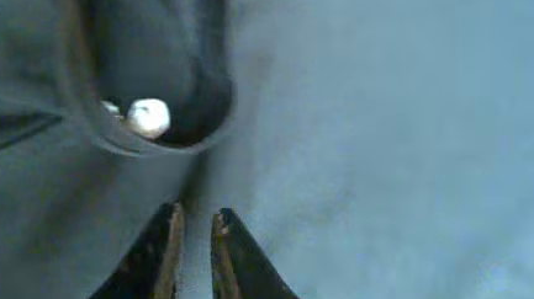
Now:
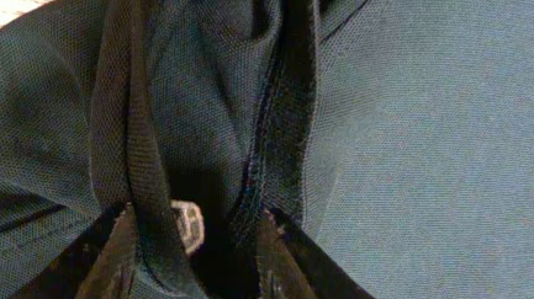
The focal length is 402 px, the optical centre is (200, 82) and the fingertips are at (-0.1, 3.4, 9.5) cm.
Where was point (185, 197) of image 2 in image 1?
[149, 96]
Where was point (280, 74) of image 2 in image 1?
out of view
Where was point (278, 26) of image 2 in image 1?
out of view
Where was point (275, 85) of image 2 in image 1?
out of view
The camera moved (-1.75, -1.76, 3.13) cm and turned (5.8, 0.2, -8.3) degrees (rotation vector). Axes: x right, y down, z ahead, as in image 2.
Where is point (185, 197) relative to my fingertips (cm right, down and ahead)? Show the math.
Same point in image 1: (149, 96)
Lens distortion: small
Corrected for the turn = (149, 96) rotated by (-5.8, -0.2, 8.3) degrees = (143, 129)
Parallax in y = 129 - 197 = -68 px
Pixels from centre = 129 - 82 = 47 px
Depth = (focal length × move down - pixels from centre × move ahead) / parallax = (402 × (-1.76) - 47 × 3.13) / (-68) = (-707.52 - 147.11) / (-68) = -854.63 / (-68) = 12.6 cm
Right of the camera = (x - centre x) × depth / focal length = (185 - 200) × 12.6 / 402 = -0.5 cm
Down from the camera = (y - centre y) × depth / focal length = (197 - 82) × 12.6 / 402 = 3.6 cm
Offset = (right, down, depth) - fingertips = (-0.5, 3.6, 12.6) - (-0.1, 3.4, 9.5) = (-0.4, 0.2, 3.1) cm
If I closed now, would that point be between the fingertips? no
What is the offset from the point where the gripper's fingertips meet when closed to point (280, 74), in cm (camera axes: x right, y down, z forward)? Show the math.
Same point in image 1: out of view, so can't triangulate
Depth by eye ≈ 11.6 cm
Right of the camera = (x - centre x) × depth / focal length = (280 - 200) × 11.6 / 402 = 2.3 cm
Down from the camera = (y - centre y) × depth / focal length = (74 - 82) × 11.6 / 402 = -0.2 cm
Offset = (right, down, depth) - fingertips = (2.3, -0.2, 11.6) - (-0.1, 3.4, 9.5) = (2.4, -3.6, 2.1) cm
If I closed now, would that point be between the fingertips? no
